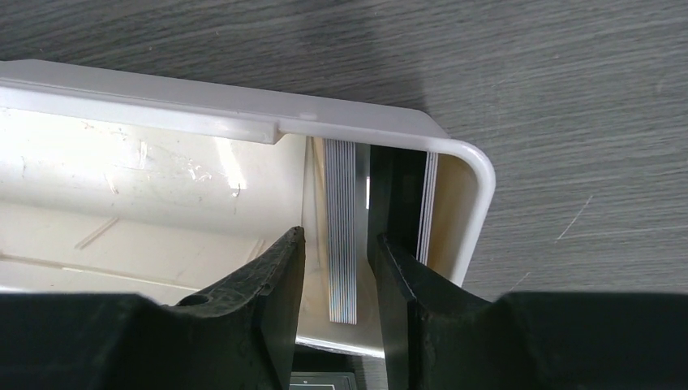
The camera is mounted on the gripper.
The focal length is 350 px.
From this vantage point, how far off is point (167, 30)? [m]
0.155 m
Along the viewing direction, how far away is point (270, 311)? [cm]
8.1 cm
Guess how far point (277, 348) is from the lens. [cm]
8.9 cm
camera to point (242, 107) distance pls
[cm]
12.5 cm
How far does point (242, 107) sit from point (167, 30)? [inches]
2.7 in
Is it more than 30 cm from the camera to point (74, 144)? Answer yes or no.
no
